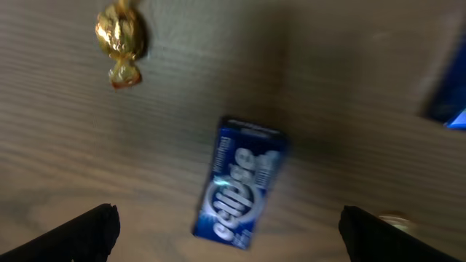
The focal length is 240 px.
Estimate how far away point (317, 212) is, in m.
0.16
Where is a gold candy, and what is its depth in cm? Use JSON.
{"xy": [119, 36], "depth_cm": 11.7}
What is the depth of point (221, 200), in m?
0.15
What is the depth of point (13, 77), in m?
0.14
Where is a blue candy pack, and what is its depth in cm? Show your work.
Pixel: (240, 181)
Endpoints: (209, 175), (267, 191)
Span in the image = √((267 − 209)² + (191 − 175)²) = 60 px
True span ≈ 3.7 cm
Depth = focal length × true span ÷ span in the image = 240 × 3.7 ÷ 60 = 14.8 cm
